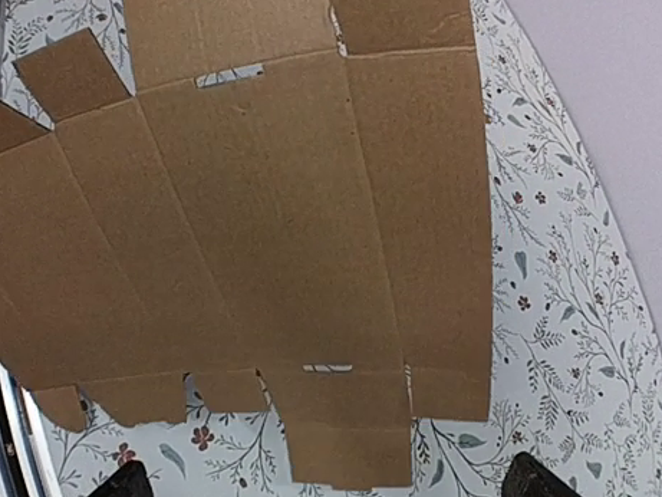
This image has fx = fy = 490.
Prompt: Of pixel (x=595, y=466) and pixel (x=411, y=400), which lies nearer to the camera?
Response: pixel (x=411, y=400)

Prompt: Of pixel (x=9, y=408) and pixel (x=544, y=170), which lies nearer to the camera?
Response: pixel (x=9, y=408)

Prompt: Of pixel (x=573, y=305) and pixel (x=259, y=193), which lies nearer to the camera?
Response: pixel (x=259, y=193)

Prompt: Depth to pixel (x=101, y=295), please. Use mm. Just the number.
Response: 249

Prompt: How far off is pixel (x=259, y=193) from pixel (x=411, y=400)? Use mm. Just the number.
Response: 144

